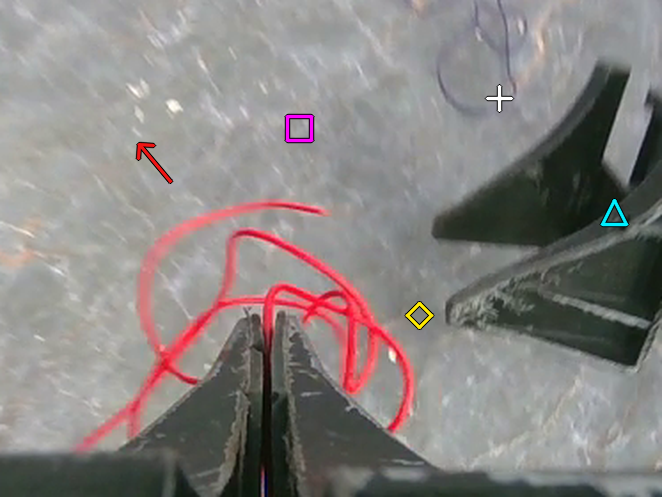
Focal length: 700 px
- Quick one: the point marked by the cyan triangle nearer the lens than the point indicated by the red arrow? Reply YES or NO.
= YES.
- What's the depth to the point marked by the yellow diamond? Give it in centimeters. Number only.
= 43.2
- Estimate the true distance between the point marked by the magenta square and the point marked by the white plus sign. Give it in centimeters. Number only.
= 17.4
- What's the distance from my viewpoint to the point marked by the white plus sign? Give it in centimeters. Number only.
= 54.0
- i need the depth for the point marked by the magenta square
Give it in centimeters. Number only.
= 45.7
